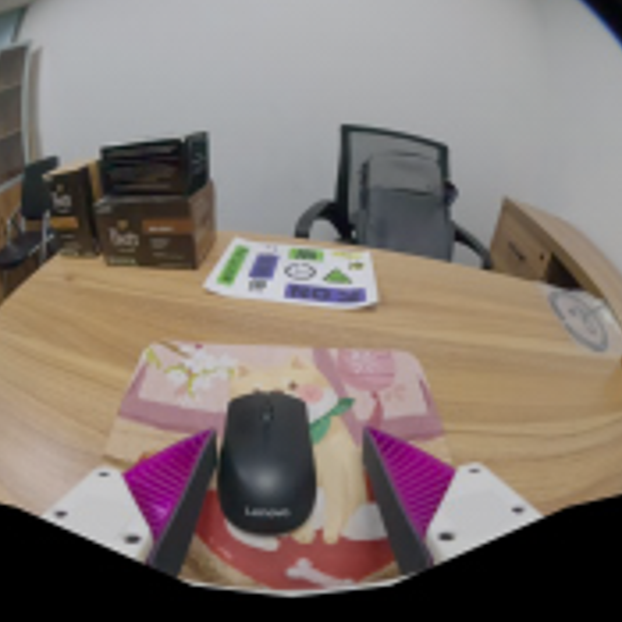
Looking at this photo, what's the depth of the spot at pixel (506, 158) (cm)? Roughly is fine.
124 centimetres
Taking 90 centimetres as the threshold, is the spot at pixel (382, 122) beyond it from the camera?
Yes
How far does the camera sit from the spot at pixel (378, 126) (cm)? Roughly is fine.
128 centimetres
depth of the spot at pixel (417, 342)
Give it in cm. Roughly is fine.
31 centimetres
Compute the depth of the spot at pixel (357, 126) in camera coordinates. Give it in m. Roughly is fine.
0.99 metres
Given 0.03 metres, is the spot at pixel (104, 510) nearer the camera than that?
No
